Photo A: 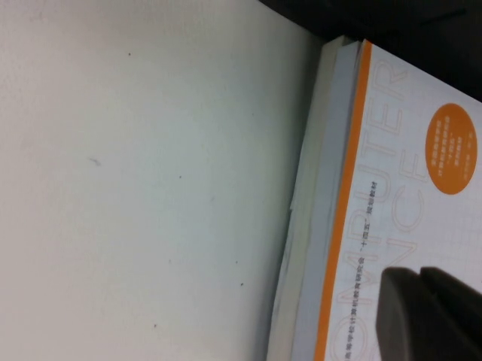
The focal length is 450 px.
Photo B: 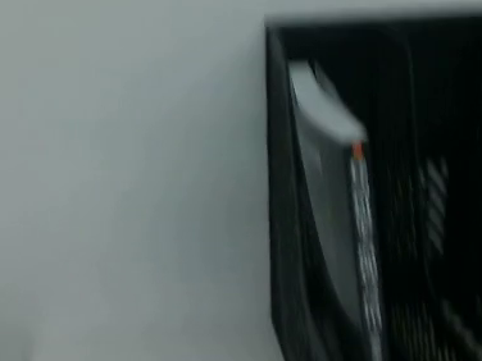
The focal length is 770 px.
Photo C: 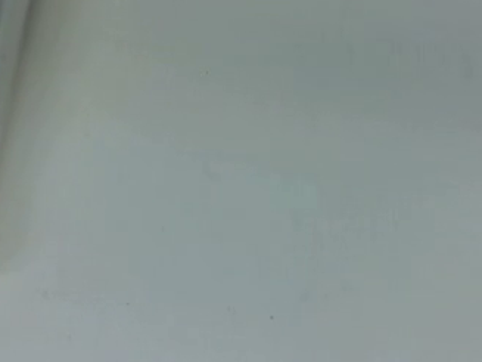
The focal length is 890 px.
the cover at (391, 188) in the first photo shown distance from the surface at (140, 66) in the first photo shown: 14.9 cm
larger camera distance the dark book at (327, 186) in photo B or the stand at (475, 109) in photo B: the stand
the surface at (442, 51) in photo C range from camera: 38.9 cm
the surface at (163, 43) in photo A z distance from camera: 23.7 cm
